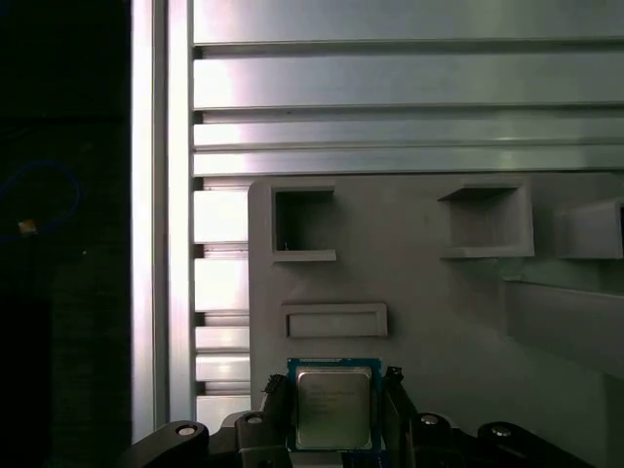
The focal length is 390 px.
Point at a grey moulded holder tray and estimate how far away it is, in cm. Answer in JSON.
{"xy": [490, 212], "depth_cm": 21.1}
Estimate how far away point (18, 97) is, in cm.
110.0
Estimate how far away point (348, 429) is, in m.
0.15
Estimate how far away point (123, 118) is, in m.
1.09
